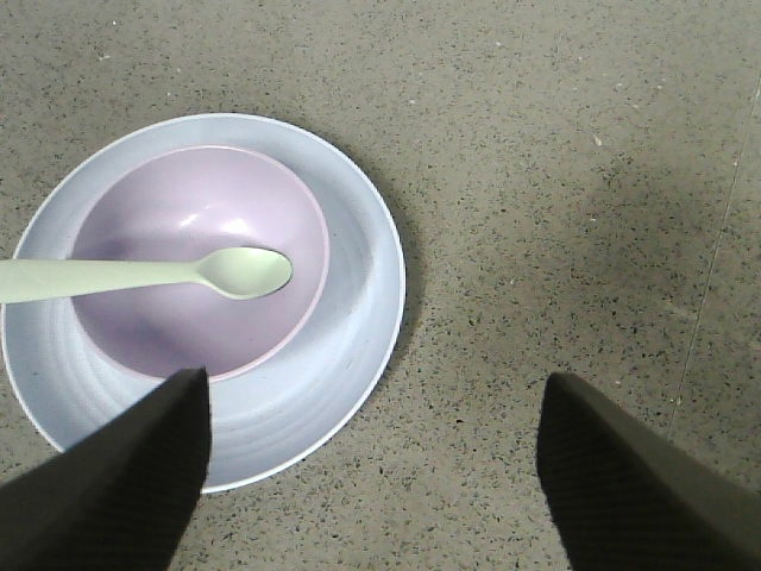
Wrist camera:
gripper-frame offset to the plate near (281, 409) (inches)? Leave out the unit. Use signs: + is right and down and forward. (-2, 5, 7)
